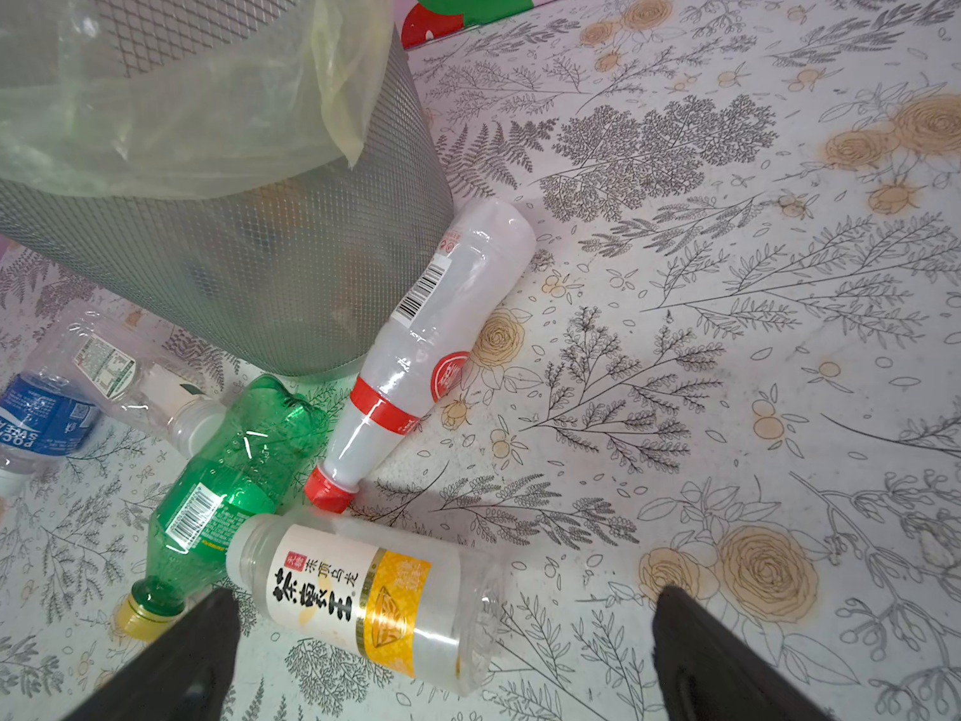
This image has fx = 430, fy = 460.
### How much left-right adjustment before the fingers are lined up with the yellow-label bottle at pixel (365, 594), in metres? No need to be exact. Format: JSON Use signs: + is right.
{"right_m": -0.04}

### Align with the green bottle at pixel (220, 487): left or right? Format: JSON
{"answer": "left"}

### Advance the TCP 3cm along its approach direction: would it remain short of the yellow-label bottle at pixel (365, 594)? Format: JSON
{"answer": true}

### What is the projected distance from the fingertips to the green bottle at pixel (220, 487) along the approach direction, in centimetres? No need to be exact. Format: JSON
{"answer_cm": 14}

